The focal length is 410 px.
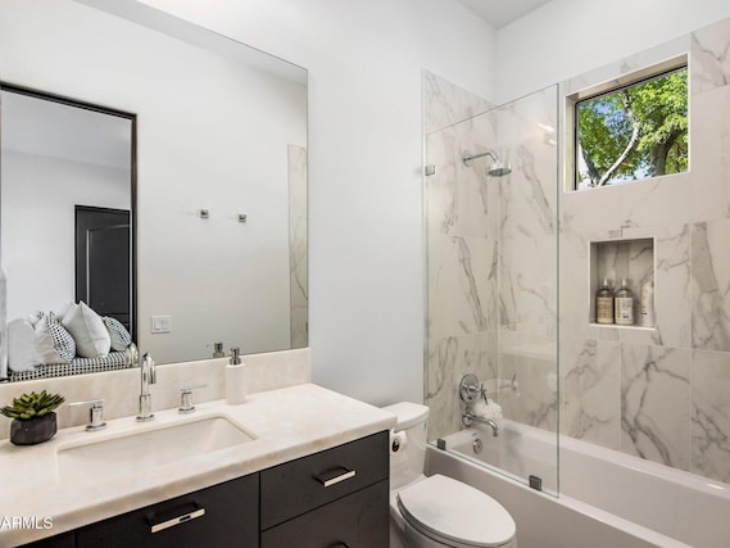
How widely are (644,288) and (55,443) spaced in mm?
2454

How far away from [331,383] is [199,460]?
34.7 inches

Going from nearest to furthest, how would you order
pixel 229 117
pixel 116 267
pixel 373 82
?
1. pixel 116 267
2. pixel 229 117
3. pixel 373 82

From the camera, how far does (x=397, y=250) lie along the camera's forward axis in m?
2.03

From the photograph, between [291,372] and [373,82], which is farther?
[373,82]

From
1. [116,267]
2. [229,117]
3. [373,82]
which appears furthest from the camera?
[373,82]

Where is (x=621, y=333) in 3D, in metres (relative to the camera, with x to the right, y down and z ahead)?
(1.31, 0.30, 2.06)

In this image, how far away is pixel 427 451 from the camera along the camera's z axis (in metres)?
2.09

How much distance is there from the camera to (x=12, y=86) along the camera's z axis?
1.12 m

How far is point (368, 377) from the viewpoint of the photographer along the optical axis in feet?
6.25

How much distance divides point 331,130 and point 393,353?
1081 mm

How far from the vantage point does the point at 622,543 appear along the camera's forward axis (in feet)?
4.84

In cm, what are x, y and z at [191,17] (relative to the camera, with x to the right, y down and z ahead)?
(-60, -89, 143)

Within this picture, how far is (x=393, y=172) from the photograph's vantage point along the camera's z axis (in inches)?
79.1

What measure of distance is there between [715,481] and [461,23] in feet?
8.67

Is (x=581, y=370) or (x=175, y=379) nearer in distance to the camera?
(x=175, y=379)

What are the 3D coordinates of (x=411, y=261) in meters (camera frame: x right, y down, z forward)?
(0.24, -0.07, 2.10)

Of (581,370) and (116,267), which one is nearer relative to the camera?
(116,267)

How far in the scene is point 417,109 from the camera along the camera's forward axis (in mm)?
2127

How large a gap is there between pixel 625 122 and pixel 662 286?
0.94 metres

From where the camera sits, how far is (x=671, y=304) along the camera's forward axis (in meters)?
1.91

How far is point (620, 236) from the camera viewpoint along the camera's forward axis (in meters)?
2.07

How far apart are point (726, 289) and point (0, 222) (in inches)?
104
